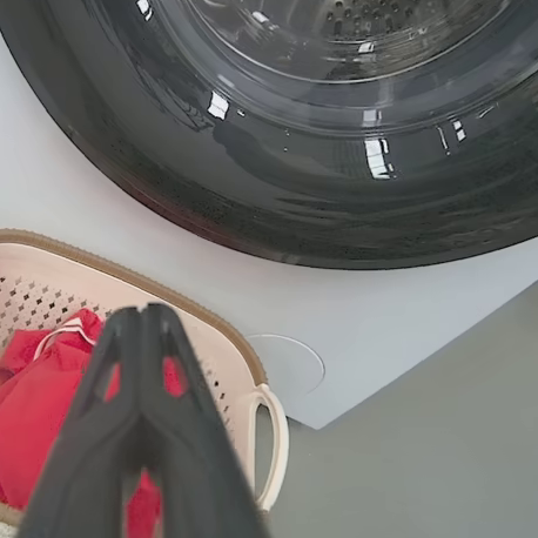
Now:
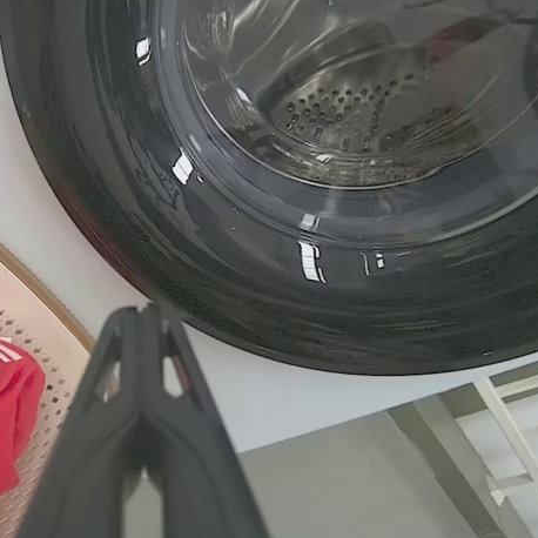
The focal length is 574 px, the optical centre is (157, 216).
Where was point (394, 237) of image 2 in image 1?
[470, 97]
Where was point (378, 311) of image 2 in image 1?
[493, 178]
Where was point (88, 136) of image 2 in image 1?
[134, 121]
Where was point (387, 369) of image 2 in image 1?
[534, 230]
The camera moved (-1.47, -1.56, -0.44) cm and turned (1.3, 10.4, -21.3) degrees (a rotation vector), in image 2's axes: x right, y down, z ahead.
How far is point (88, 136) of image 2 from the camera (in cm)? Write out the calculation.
In image 1: (134, 121)
Lens distortion: small
With the camera's turn undone = (134, 121) rotated by (-1.3, -10.4, 21.3) degrees = (65, 111)
Shift in y = 111 − 136 = -25 px
Pixels from centre = 111 − 216 = -105 px
Depth = (focal length × move down − pixels from centre × move ahead) ÷ shift = (574 × (-1.56) − (-105) × (-0.44)) ÷ (-25) = (-895.44 − 46.2) ÷ (-25) = -941.64 ÷ (-25) = 37.7 cm
